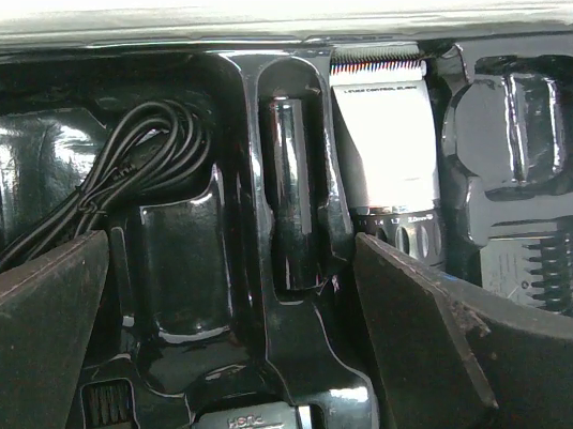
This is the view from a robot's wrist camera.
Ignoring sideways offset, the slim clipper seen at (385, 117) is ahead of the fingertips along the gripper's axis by 1.2 inches.
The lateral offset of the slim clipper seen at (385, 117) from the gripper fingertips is 2.1 inches right.
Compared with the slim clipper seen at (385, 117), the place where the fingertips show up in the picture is lower.
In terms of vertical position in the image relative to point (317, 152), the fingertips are further down.
